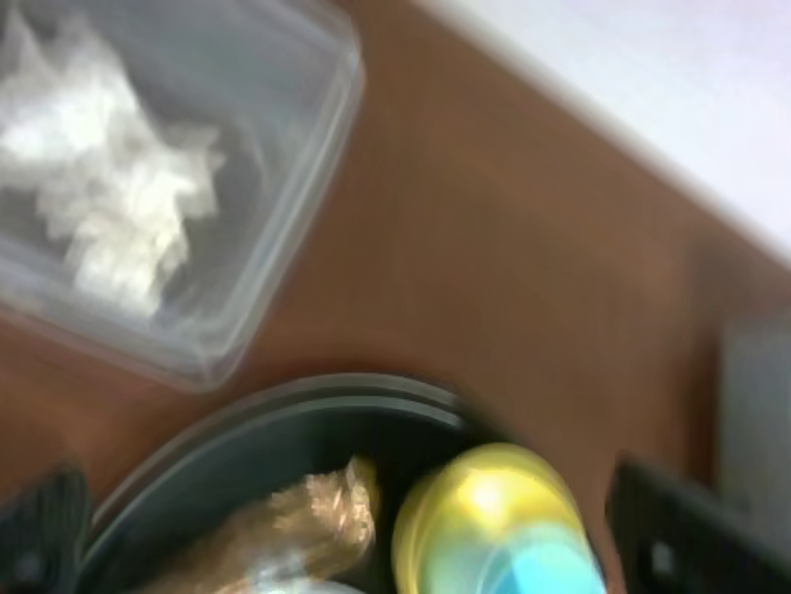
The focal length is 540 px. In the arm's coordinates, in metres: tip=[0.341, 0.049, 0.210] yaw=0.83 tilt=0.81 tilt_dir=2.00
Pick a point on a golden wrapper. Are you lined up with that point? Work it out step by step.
Golden wrapper: at (294, 537)
Spot straight below the gripper: (196, 459)
Gap right in the image ≈ 0.057 m
Gap up in the image ≈ -0.041 m
Image right, in the arm's axes = (cos(yaw), sin(yaw)) = (cos(0.83), sin(0.83)) = (0.675, 0.738)
Image up, in the arm's axes = (-sin(yaw), cos(yaw)) = (-0.738, 0.675)
Move = gap right * image right + gap up * image up = 0.057 * (0.675, 0.738) + (-0.041) * (-0.738, 0.675) = (0.069, 0.014) m
Goal = tip + move = (0.341, 0.049) + (0.069, 0.014) = (0.410, 0.063) m
Distance to move = sqrt(0.069^2 + 0.014^2) = 0.070 m
Lined up (within 0.02 m)? 0.070 >= 0.02, so no
